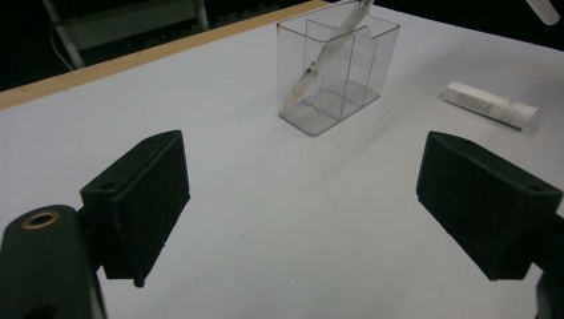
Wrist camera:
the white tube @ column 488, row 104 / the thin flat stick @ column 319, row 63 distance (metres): 0.210
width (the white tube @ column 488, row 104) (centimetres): 2.6
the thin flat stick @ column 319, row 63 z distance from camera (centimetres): 25.7
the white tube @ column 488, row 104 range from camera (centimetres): 32.2
